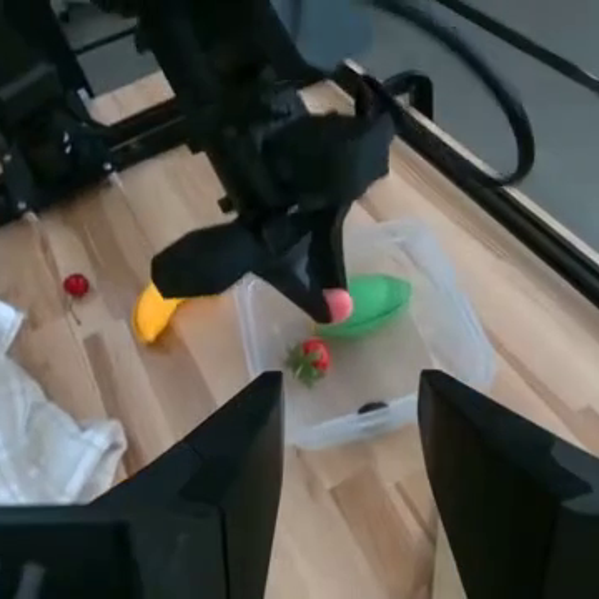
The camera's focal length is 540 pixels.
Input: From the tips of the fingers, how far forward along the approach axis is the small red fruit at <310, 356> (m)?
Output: Around 0.294 m to go.
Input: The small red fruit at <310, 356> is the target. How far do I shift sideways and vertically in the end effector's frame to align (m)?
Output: The gripper should go 0.008 m left and 0.140 m down.
